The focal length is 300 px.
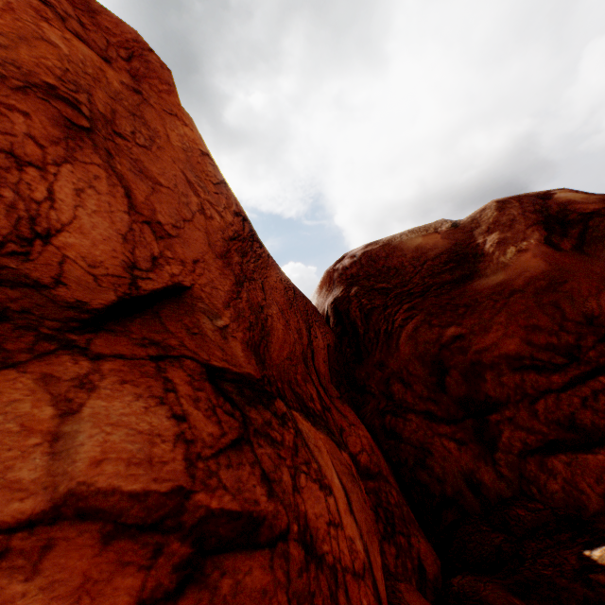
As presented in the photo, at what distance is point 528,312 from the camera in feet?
28.2

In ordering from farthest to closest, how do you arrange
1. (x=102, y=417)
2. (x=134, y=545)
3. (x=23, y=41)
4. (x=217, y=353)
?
(x=23, y=41) > (x=217, y=353) > (x=102, y=417) > (x=134, y=545)

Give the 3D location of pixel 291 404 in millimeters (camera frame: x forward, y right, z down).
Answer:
(5281, -190, 1774)

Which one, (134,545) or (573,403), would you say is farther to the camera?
(573,403)

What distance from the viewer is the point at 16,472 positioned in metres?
2.11

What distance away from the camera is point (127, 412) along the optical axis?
9.64 ft

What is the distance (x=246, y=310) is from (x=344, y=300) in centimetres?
676

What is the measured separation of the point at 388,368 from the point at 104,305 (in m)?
8.97

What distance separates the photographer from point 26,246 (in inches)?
155

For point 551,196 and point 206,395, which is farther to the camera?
point 551,196

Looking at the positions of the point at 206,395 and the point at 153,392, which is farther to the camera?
the point at 206,395

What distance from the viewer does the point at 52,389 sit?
2758 mm

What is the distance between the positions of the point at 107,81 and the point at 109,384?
7.02 metres

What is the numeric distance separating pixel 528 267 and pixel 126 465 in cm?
1110

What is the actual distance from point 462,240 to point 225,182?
8939 millimetres

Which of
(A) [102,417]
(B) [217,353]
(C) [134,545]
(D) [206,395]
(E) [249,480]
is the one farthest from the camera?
(B) [217,353]

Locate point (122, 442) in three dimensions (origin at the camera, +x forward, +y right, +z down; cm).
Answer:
(267, -159, 124)

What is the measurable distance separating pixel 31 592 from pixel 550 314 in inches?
418

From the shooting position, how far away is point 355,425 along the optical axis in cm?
812

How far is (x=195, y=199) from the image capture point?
7457 mm

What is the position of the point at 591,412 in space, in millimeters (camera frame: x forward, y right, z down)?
(7102, 6780, 2585)

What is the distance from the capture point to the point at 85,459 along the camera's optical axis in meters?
2.39

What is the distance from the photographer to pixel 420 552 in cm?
656
